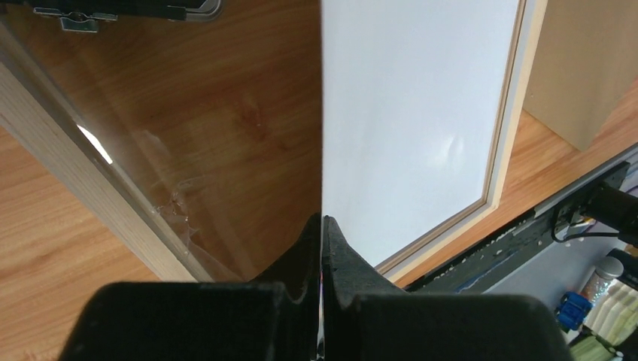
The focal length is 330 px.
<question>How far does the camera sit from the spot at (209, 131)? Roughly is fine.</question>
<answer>22 cm</answer>
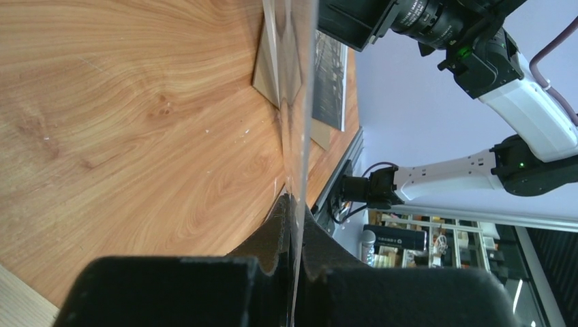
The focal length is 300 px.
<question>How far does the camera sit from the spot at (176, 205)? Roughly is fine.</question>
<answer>26 cm</answer>
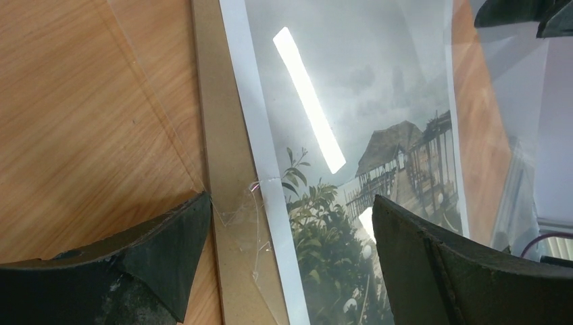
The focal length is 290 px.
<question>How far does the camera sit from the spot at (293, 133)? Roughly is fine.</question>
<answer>19 cm</answer>
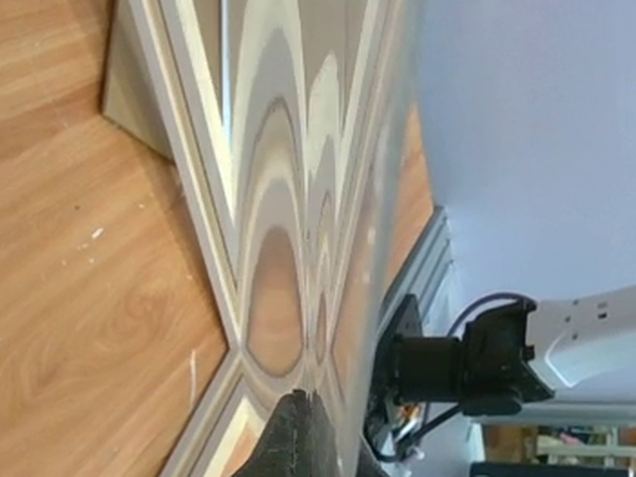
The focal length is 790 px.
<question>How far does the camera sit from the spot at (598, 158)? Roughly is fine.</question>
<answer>92 cm</answer>
